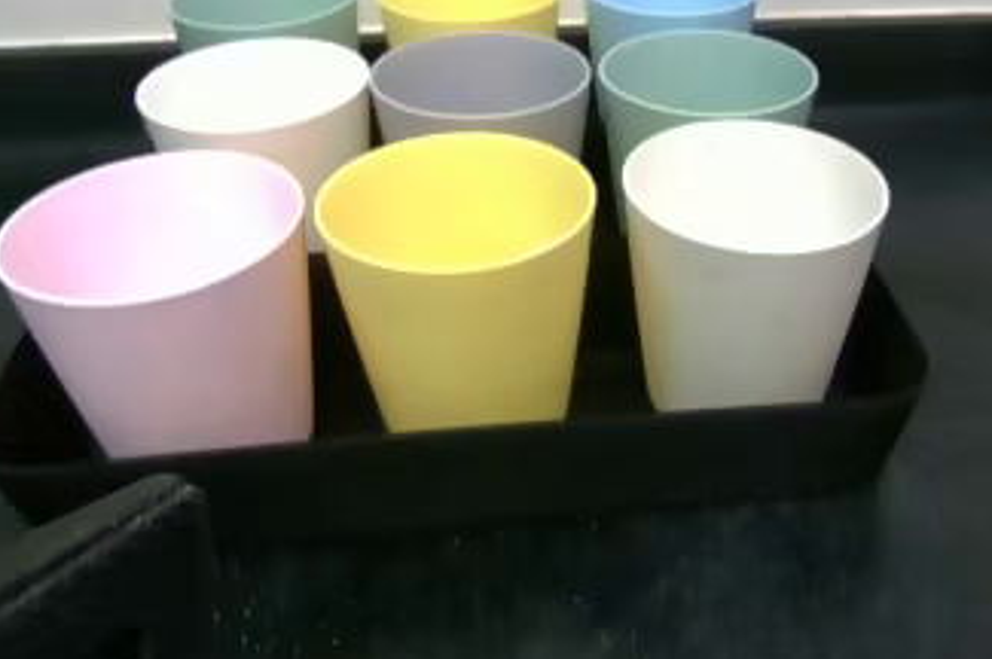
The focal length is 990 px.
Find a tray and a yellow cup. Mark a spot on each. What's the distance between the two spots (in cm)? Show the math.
Tray: at (587, 462), depth: about 28.7 cm
Yellow cup: at (462, 276), depth: about 25.5 cm
Offset across the image: about 6.3 cm
Depth offset = 28.7 - 25.5 = 3.2 cm
Total distance = sqrt(offset across the image^2 + depth offset^2) = sqrt(6.3^2 + 3.2^2) = 7.1 cm
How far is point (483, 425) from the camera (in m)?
0.274
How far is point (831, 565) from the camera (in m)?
0.288
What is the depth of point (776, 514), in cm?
30.6
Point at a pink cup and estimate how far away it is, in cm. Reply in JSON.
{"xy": [163, 297], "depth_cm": 24.4}
